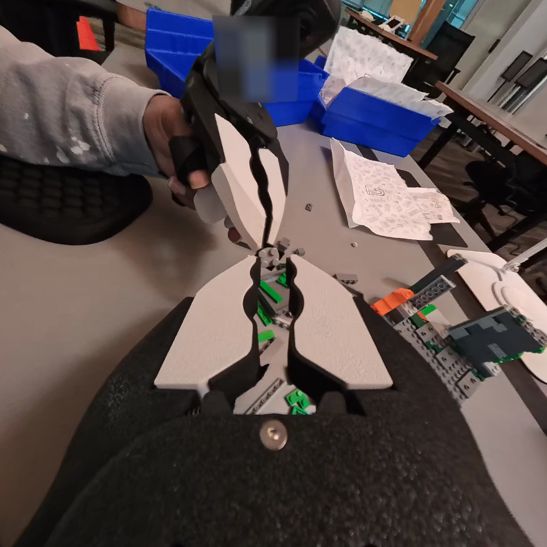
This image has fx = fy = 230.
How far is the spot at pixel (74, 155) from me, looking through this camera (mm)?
226 millimetres
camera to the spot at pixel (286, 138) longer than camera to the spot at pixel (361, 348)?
yes
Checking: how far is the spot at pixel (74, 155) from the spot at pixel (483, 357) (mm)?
489 millimetres
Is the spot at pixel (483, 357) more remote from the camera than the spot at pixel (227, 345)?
yes
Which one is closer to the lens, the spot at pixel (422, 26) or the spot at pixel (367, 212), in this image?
the spot at pixel (367, 212)
